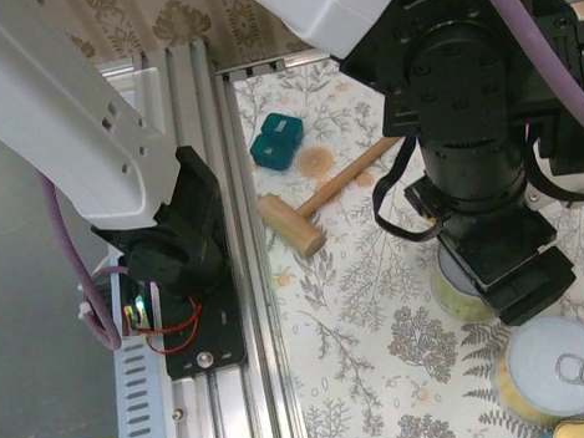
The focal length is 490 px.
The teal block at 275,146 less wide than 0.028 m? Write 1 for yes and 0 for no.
0

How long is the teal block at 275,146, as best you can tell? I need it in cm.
6.0 cm.

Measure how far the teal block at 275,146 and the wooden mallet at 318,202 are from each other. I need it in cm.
7.8 cm.

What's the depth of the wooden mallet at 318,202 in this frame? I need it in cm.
48.0 cm.

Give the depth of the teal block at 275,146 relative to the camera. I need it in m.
0.499 m.

